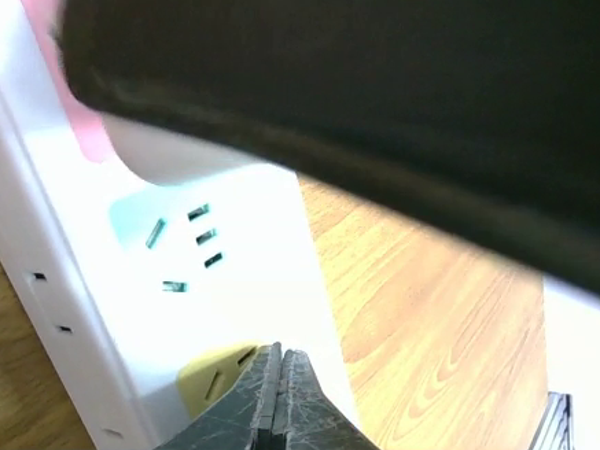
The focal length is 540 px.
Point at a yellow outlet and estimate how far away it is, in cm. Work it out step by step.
Location: (209, 375)
Opposite edges: (182, 398), (249, 343)
Size in pixels = √((249 − 182)² + (398 − 343)²) = 87 px
True size ≈ 2.3 cm
Distance from the camera = focal length × true size / size in pixels = 540 × 2.3 / 87 = 14.3 cm
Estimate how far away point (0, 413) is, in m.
0.122
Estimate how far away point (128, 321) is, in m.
0.120
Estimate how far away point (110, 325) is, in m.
0.117
